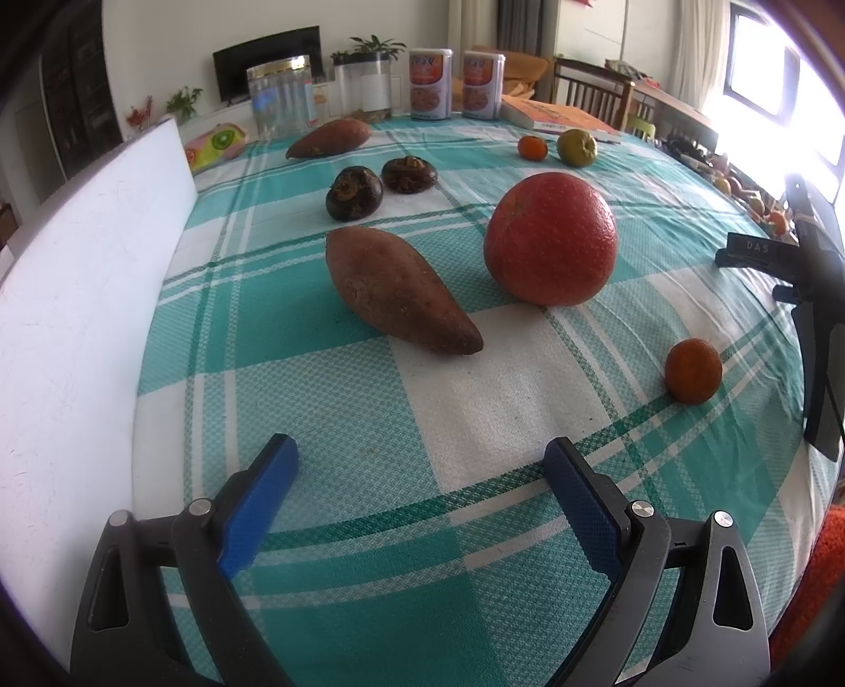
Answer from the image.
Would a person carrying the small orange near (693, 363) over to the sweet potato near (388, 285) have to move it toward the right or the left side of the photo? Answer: left
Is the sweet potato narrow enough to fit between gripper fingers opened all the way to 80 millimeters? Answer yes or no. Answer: yes
